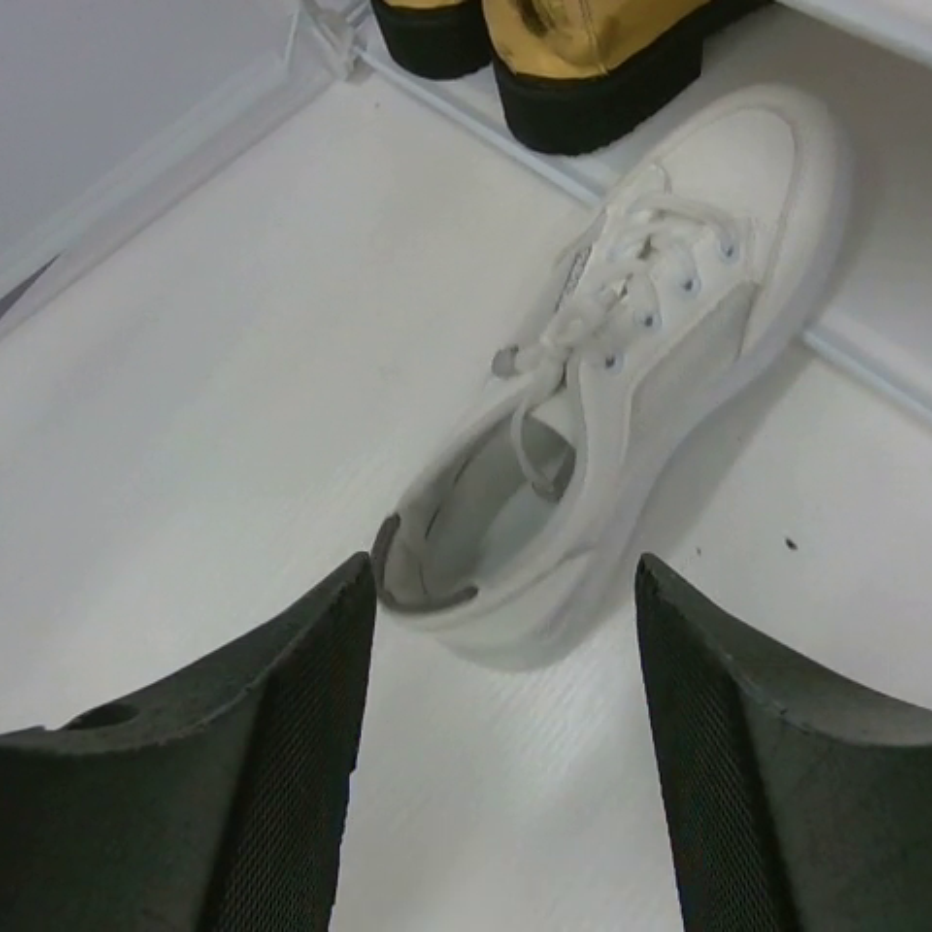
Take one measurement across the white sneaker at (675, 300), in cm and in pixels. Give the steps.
True size ≈ 22.4 cm
Edge pixels: (437, 636), (816, 103)
Size in pixels = √((816 − 437)² + (636 − 103)²) = 654 px
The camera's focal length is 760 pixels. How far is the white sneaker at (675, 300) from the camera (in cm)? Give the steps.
Depth = focal length × true size / size in pixels = 760 × 22.4 / 654 = 26.0 cm
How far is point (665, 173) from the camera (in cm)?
26.6
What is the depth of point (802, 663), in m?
0.094
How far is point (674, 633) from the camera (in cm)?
11.3
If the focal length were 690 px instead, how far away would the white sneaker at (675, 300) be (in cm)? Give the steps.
Depth = focal length × true size / size in pixels = 690 × 22.4 / 654 = 23.6 cm
